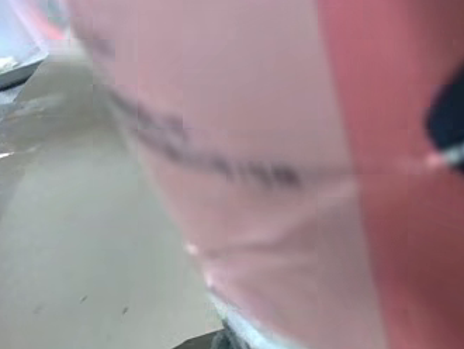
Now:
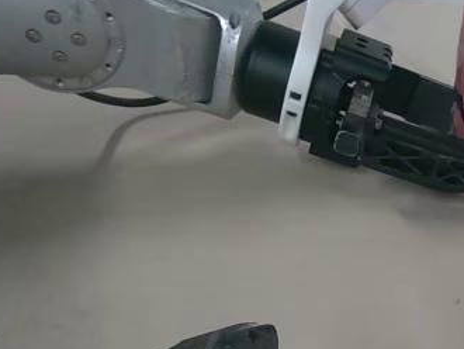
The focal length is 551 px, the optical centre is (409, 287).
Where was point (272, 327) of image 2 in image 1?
on the gripper
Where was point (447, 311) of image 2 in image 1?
out of view
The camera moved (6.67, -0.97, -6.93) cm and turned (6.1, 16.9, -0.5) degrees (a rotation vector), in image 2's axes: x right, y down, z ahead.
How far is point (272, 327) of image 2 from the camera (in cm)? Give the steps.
Match in image 1: it moves with the camera, so can't triangulate
Estimated depth ≈ 9.6 cm
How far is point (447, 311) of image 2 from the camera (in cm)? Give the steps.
Match in image 1: out of view, so can't triangulate
Estimated depth ≈ 21.5 cm
